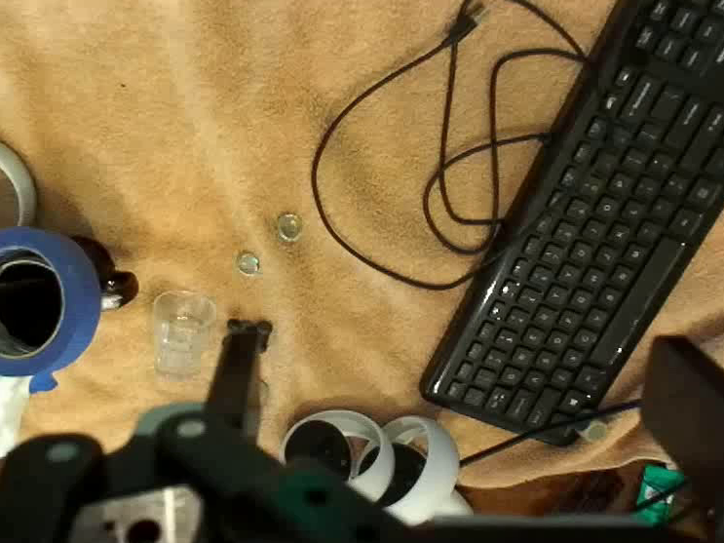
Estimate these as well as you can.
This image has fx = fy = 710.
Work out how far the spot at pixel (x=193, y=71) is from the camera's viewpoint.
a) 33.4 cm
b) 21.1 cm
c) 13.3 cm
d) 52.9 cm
d
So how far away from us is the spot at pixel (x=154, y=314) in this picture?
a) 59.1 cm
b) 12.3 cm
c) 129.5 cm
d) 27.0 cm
a
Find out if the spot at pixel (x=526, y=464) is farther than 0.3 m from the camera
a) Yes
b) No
a
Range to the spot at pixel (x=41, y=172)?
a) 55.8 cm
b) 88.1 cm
a
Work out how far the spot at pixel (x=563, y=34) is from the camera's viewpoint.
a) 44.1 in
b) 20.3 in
b
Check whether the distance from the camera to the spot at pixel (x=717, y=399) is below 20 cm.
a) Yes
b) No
a
